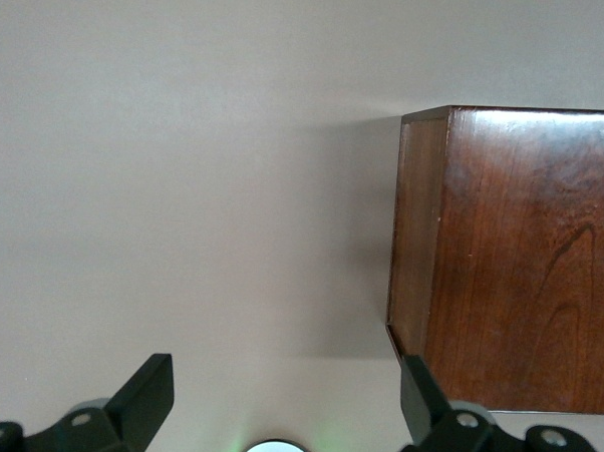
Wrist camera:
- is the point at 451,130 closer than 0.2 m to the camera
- No
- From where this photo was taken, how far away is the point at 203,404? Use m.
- 0.700 m
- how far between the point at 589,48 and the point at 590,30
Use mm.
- 24 mm
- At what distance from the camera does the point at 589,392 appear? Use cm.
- 43.9 cm
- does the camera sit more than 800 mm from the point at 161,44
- No
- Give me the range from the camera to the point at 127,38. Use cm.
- 56.8 cm
